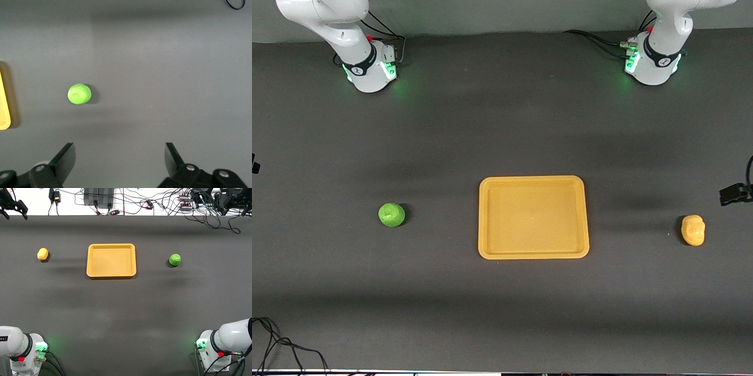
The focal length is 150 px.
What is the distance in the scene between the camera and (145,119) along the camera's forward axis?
1.942ft

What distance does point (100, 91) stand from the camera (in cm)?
57.2

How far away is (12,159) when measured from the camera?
0.637m

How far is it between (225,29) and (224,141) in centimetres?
42.8

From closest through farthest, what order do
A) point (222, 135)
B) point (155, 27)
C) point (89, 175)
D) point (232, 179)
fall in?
point (232, 179) → point (155, 27) → point (222, 135) → point (89, 175)

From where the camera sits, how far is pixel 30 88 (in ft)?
1.883

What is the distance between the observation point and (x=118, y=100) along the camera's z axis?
1.896ft

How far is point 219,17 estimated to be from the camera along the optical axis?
0.515 meters

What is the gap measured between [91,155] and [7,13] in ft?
1.987

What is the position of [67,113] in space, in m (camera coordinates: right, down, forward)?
(-0.230, 0.075, 0.592)

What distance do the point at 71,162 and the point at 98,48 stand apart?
1.517ft

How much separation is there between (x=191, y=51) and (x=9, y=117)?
714 millimetres

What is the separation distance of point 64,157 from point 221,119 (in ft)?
2.049

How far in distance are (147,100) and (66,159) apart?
466mm

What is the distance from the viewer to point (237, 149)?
0.612 metres

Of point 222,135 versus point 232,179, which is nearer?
point 232,179

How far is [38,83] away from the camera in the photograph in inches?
22.41

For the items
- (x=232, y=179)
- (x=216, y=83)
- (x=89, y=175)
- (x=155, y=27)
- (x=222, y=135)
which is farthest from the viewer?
(x=89, y=175)

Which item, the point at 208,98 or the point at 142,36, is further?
the point at 208,98

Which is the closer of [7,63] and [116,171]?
[7,63]

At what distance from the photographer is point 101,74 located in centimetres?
55.9

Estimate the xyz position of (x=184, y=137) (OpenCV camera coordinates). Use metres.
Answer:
(0.228, 0.174, 0.605)

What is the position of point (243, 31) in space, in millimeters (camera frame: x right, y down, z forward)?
(403, -220, 523)
